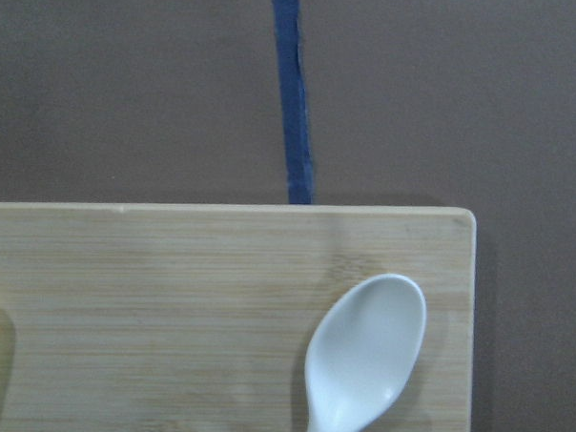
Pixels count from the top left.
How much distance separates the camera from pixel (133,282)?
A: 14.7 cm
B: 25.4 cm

A

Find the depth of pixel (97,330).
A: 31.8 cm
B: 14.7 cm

B

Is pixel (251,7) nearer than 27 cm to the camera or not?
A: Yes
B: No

A

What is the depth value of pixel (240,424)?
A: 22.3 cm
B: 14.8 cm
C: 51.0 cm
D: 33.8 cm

B

